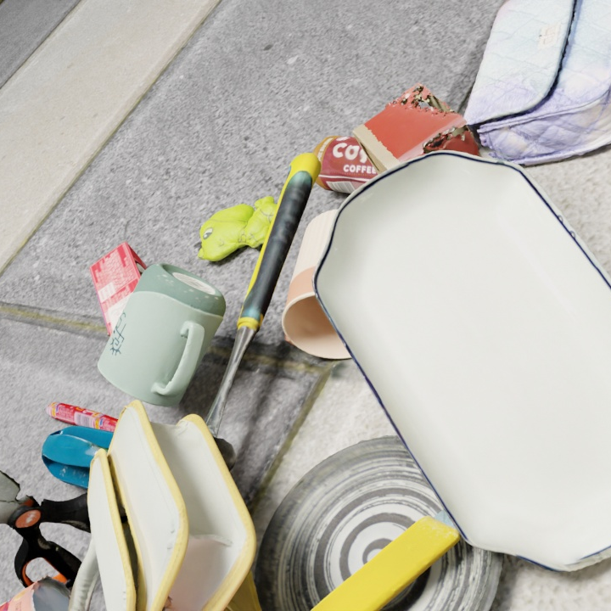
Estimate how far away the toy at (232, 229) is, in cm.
85.9
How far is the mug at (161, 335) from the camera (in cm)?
67.7
